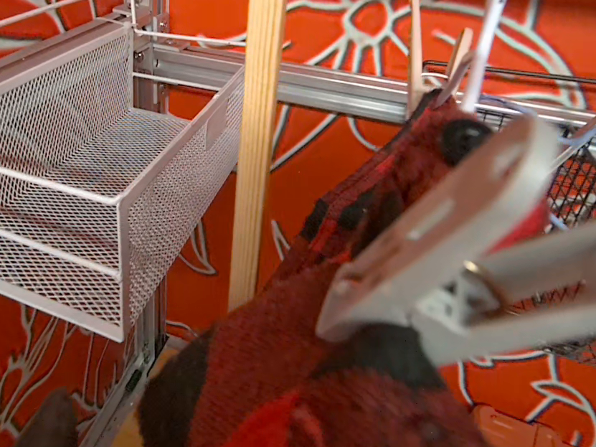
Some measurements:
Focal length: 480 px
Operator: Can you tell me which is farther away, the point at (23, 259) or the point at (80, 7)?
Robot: the point at (80, 7)
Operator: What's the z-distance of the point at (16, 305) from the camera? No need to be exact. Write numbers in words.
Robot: forty centimetres
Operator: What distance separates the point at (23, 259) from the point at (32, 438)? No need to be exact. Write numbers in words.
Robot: twenty centimetres
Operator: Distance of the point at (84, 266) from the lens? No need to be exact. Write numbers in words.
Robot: twenty-four centimetres
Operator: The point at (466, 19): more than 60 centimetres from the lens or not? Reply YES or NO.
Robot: NO
